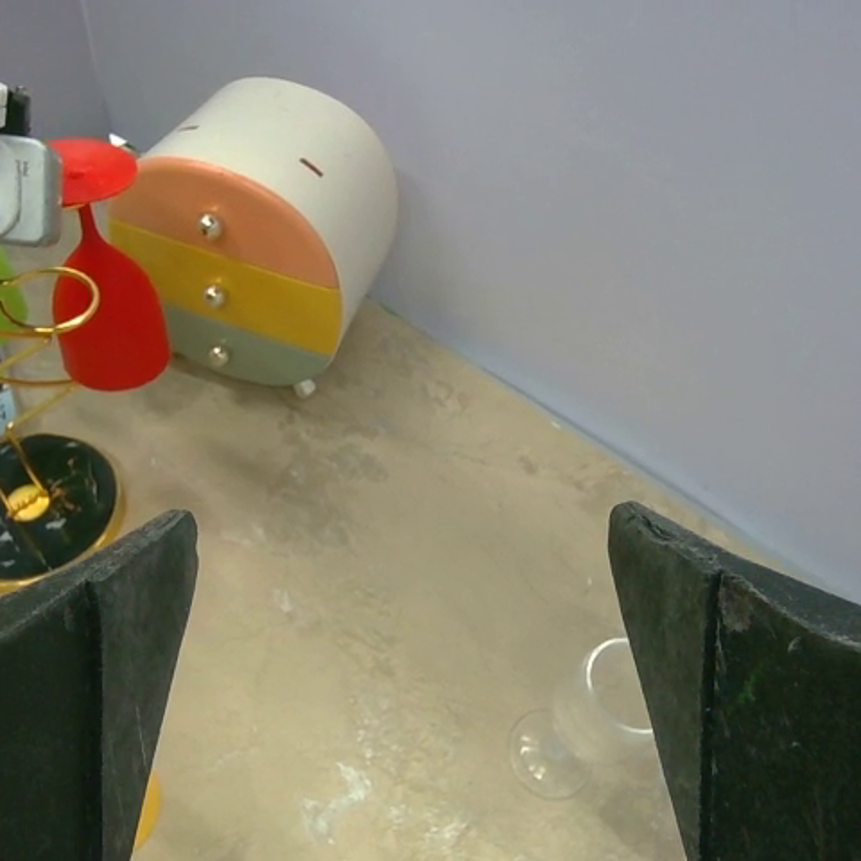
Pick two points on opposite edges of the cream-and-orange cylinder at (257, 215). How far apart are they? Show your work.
True size ≈ 28.2 cm
Edges: (184, 354), (321, 94)
Size in the image = sqrt((321 - 184)^2 + (354 - 94)^2) = 294 px
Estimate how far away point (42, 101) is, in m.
0.89
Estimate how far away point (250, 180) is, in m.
0.55
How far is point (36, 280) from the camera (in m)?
0.80
